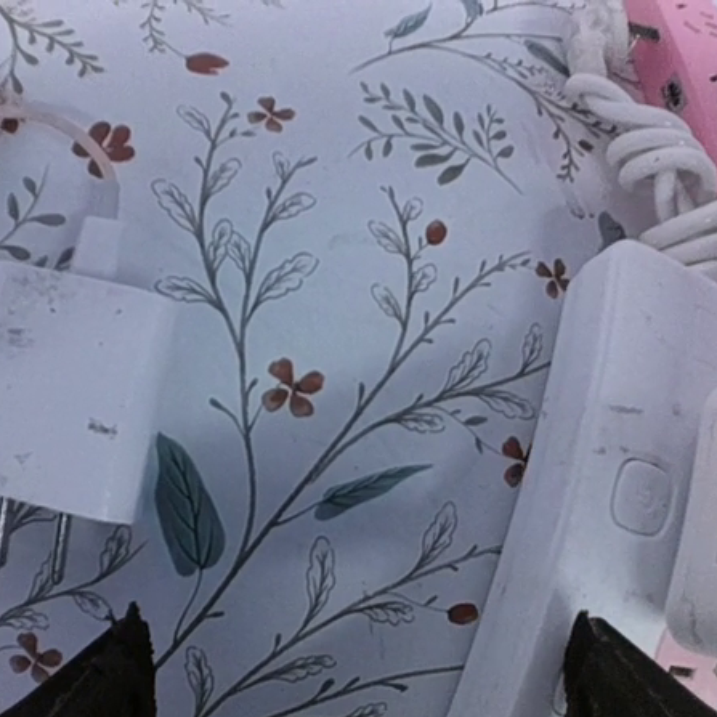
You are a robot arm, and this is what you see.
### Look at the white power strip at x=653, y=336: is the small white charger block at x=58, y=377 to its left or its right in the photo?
Left.

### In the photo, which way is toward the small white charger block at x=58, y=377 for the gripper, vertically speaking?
Up.

